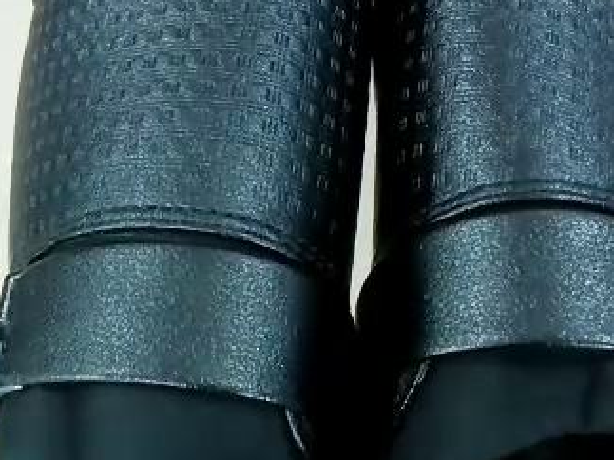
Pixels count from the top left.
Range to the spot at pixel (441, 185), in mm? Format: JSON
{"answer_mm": 112}
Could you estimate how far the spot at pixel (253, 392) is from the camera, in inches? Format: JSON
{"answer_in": 3.7}
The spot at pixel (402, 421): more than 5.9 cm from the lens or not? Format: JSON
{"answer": true}
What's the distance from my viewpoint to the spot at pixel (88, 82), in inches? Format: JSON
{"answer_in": 4.4}
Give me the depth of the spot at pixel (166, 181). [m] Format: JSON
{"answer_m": 0.106}
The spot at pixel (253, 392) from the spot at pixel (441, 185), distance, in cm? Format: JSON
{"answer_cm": 4.6}
